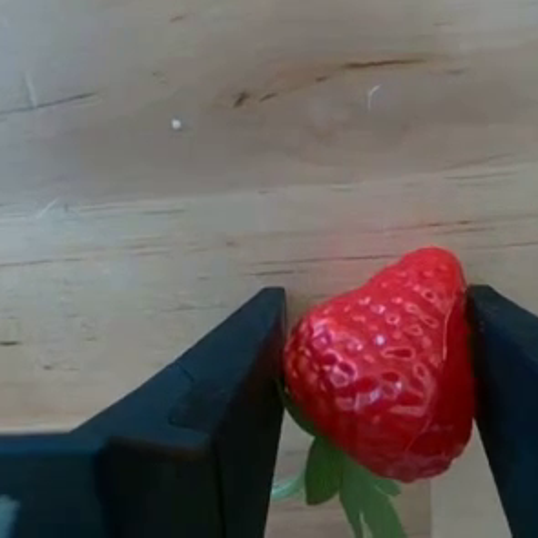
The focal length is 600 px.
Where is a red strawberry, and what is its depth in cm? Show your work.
Pixel: (380, 383)
Opposite edges: (370, 279), (388, 477)
Apparent span = sqrt((388 - 370)^2 + (477 - 279)^2) = 199 px
Real span: about 3.1 cm
Depth = focal length * real span / apparent span = 600 * 3.1 / 199 = 9.3 cm
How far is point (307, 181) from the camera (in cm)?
9.7
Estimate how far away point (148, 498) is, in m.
0.044
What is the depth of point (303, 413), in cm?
9.3
